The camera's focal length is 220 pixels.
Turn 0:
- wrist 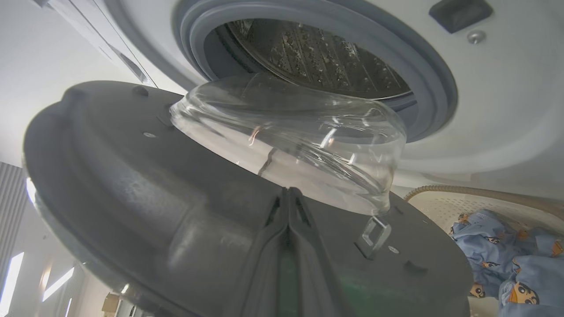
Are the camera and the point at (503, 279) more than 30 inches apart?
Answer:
no
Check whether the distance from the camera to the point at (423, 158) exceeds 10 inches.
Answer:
yes
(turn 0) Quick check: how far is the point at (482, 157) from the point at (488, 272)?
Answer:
approx. 8.7 inches
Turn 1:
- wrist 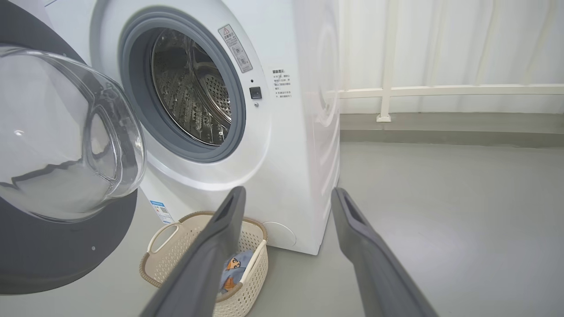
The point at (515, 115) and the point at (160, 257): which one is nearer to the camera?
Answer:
the point at (160, 257)
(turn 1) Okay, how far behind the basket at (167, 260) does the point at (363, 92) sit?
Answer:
approx. 22.8 inches
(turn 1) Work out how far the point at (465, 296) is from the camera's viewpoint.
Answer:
approx. 18.9 inches
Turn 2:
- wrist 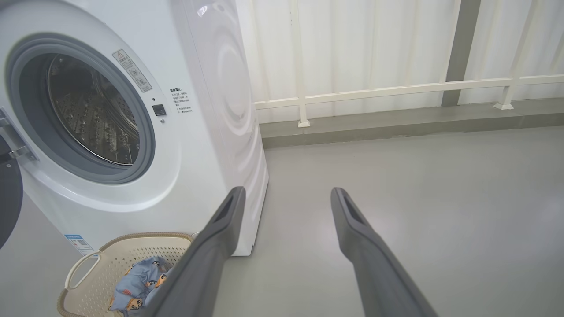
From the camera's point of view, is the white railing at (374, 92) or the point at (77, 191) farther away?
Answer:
the white railing at (374, 92)
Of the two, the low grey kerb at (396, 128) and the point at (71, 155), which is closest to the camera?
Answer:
the point at (71, 155)
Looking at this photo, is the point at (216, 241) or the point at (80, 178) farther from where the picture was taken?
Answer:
the point at (80, 178)
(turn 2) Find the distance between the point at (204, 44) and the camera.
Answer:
approx. 17.1 inches
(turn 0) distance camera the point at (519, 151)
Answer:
approx. 9.1 inches
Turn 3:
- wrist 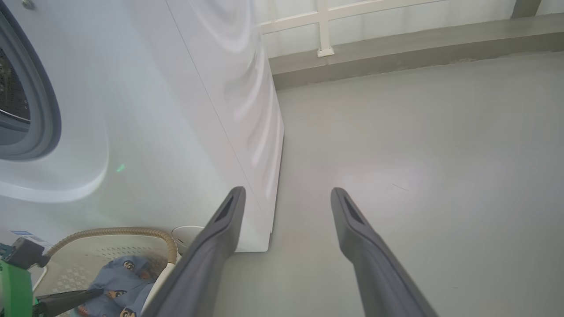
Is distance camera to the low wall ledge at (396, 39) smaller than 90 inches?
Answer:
yes
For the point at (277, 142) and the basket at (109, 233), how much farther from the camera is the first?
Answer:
approx. 8.3 inches
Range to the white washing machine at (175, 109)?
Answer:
approx. 8.2 inches
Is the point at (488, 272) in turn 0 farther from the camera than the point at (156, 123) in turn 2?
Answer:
no
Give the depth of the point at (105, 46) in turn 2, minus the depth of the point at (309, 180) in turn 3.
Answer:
-7.5 inches
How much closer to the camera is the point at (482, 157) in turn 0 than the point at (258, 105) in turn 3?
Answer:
6.9 inches
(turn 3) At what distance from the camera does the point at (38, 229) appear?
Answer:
approx. 17.2 inches
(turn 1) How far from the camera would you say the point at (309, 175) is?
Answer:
approx. 18.3 inches
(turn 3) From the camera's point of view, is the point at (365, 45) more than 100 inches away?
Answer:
no
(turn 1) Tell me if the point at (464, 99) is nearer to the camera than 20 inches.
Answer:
no
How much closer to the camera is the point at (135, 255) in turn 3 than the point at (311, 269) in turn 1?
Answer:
6.8 inches
